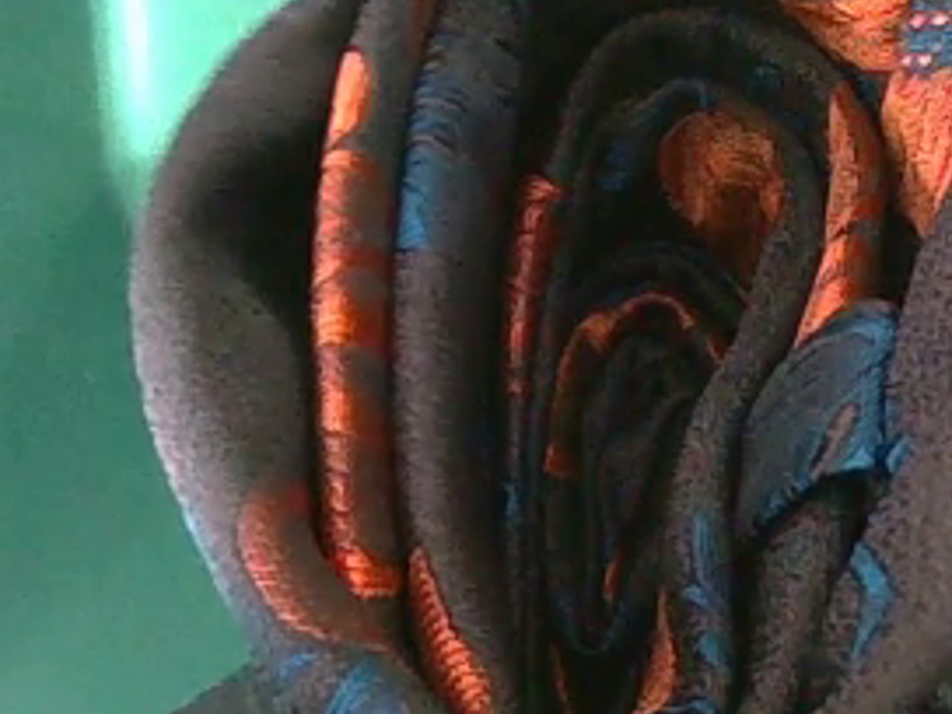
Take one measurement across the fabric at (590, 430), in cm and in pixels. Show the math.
True span ≈ 5.3 cm
Edge pixels: (176, 144), (942, 673)
Span in the image = √((942 − 176)² + (673 − 144)²) = 931 px
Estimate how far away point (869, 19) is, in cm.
8.8
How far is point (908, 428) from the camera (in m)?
0.075
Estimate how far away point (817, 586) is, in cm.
7.9
